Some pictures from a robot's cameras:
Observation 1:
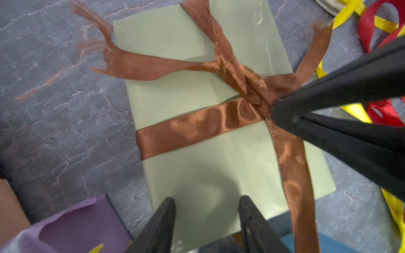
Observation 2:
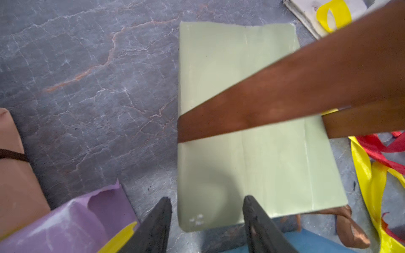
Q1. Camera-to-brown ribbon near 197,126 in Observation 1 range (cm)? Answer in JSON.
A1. {"result_cm": 10.2}

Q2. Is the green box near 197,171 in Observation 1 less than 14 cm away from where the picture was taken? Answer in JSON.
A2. {"result": true}

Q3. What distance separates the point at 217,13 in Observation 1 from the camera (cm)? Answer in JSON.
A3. {"result_cm": 12.1}

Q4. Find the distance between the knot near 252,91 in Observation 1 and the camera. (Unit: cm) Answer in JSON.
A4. {"result_cm": 10.4}

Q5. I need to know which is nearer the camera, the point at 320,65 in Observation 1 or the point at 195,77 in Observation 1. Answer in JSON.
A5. {"result": "point at 195,77 in Observation 1"}

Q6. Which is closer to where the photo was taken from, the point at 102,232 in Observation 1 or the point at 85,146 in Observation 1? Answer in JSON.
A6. {"result": "point at 102,232 in Observation 1"}

